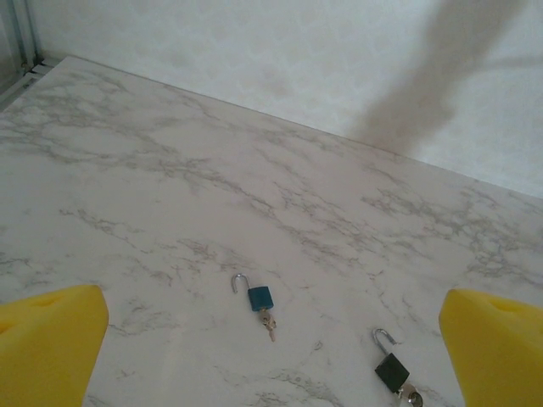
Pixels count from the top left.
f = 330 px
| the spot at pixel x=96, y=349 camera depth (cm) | 9.2 |
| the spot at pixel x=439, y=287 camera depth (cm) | 48.3 |
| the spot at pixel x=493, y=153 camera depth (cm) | 67.8 |
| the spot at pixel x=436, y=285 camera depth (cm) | 48.2 |
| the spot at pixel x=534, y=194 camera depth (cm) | 75.5 |
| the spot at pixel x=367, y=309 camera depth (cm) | 42.0 |
